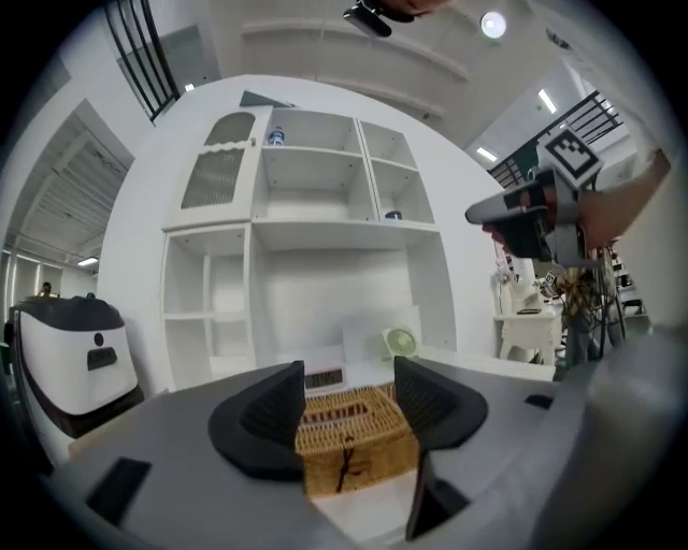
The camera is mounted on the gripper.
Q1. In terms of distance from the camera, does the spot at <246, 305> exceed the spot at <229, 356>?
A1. no

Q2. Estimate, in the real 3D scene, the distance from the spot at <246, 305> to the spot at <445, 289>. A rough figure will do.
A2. 69 centimeters

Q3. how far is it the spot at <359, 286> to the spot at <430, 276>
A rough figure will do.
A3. 33 centimeters

